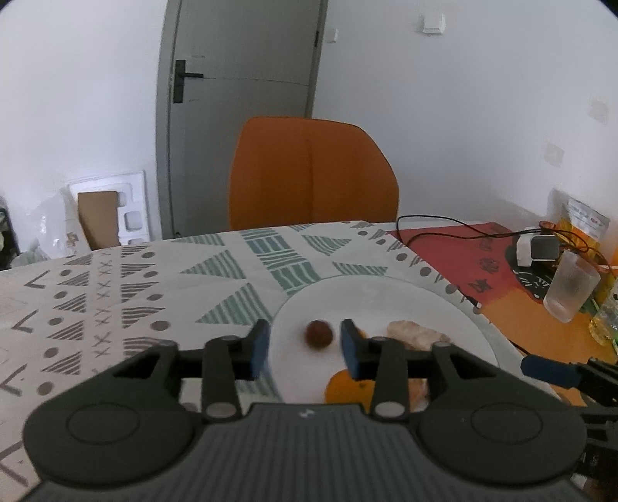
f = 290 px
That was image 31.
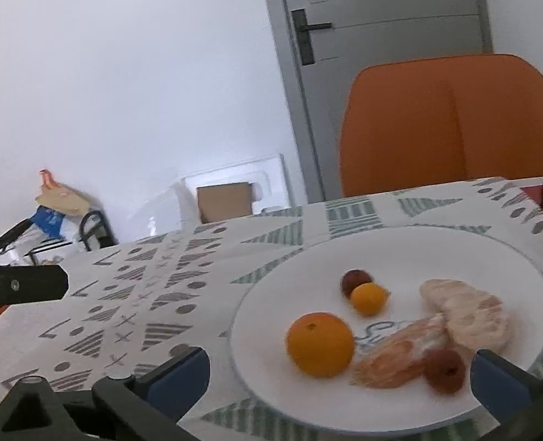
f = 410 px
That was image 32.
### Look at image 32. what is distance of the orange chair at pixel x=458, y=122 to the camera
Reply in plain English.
71.3 centimetres from the camera.

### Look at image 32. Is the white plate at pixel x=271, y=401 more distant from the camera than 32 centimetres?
no

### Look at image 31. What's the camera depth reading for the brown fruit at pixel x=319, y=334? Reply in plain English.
That's 24.2 centimetres.

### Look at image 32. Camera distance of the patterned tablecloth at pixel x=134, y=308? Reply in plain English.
I'd estimate 38.3 centimetres.

